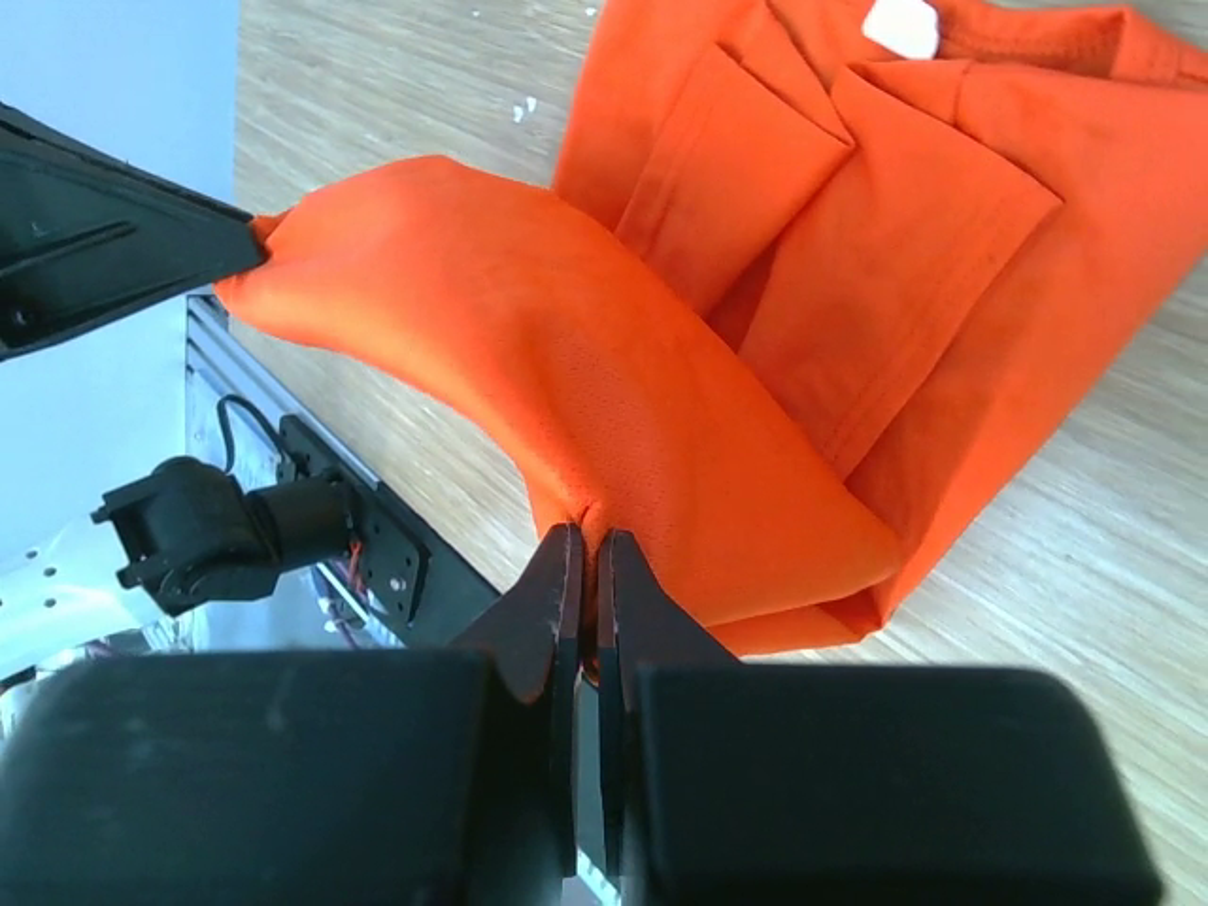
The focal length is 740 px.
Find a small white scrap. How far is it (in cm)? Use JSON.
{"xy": [903, 36], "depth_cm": 23.7}
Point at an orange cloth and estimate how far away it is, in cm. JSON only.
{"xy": [925, 246], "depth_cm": 23.3}
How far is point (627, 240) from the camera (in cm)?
31.4
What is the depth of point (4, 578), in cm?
40.9
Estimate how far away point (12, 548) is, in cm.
69.7
